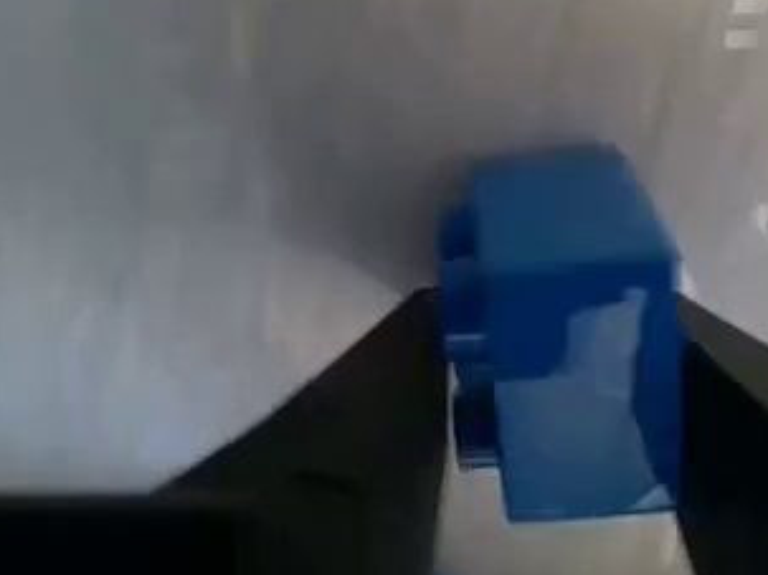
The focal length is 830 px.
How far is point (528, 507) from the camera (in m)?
0.088
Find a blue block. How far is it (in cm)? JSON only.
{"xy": [556, 330], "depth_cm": 8.3}
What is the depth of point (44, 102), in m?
0.104
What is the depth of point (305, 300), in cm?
11.5
